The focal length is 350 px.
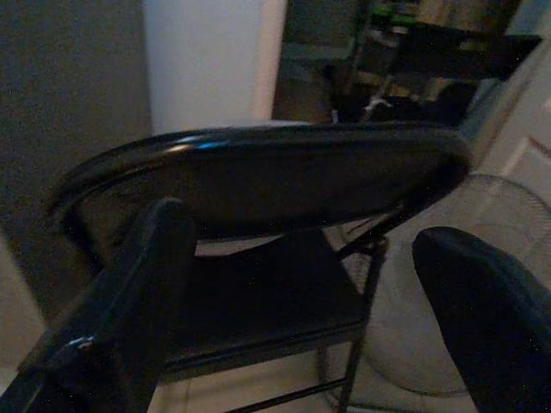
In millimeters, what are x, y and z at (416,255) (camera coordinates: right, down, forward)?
(40, 15, 102)

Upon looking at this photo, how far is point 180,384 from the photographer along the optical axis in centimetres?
81.6

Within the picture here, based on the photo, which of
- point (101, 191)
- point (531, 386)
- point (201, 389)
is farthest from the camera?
point (201, 389)

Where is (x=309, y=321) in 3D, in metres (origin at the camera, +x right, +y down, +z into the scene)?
(0.048, 0.179, 0.545)

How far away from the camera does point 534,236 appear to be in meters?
0.61

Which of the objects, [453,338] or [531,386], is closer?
[531,386]

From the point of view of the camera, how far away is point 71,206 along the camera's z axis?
0.27m

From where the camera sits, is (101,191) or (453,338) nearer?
(453,338)

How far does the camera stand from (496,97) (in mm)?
998

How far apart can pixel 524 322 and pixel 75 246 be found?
35.7 centimetres

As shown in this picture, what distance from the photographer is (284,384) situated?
841 mm

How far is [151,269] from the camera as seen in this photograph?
2.82 inches

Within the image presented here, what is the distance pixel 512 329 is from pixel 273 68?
2.963 ft

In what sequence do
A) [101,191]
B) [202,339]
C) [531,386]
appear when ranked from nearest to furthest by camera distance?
[531,386] → [101,191] → [202,339]

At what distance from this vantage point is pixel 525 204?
622 millimetres

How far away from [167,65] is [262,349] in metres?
0.71

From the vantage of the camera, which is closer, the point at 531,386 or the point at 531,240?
the point at 531,386

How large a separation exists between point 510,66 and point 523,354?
1.09 metres

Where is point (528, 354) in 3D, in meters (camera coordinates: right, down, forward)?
(0.044, 0.026, 0.062)

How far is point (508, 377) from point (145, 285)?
0.07 meters

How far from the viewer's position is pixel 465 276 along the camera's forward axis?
79 millimetres

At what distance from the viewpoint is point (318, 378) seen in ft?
2.79

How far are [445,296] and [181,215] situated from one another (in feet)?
0.23
